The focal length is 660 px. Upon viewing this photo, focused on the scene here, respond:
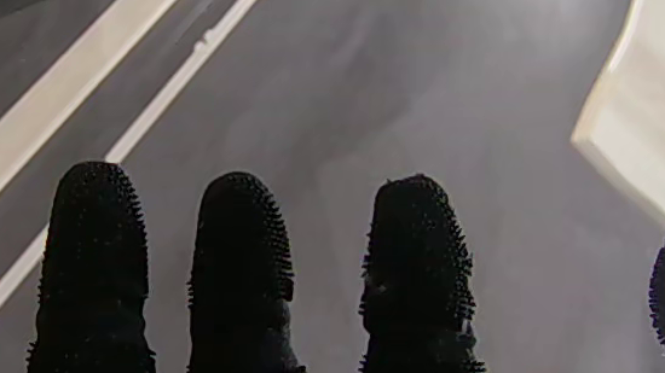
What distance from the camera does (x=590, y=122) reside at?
92.3 centimetres

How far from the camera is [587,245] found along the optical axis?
861 millimetres

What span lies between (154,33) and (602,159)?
23.88 inches

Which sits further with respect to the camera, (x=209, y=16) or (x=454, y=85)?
(x=454, y=85)

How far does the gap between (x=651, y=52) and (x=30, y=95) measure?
87.1 centimetres

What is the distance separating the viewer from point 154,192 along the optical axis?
0.589 metres

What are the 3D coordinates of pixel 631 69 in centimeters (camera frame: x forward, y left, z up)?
(99.5, -41.4, 16.5)

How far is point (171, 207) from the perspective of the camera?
23.38 inches

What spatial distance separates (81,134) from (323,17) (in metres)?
0.311

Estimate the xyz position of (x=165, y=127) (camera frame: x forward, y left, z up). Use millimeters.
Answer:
(612, 160, 56)

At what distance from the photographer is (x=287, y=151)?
674mm

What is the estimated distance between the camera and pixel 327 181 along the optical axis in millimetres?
689

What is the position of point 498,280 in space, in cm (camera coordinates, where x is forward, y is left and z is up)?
(77.3, -18.2, -10.6)

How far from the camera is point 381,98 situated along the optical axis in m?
0.755

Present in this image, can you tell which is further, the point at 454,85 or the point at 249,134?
the point at 454,85

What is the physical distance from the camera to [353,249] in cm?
68.7

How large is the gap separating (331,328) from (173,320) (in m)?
0.163

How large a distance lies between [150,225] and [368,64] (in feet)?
1.049

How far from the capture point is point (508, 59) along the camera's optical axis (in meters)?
0.873

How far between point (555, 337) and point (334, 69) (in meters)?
0.396
